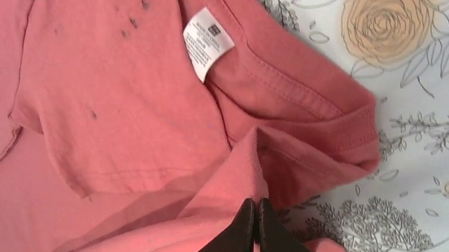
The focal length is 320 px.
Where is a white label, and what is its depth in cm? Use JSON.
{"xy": [207, 40], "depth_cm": 17.0}
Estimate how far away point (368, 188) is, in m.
0.19
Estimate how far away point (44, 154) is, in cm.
31.3
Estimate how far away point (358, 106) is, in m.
0.17
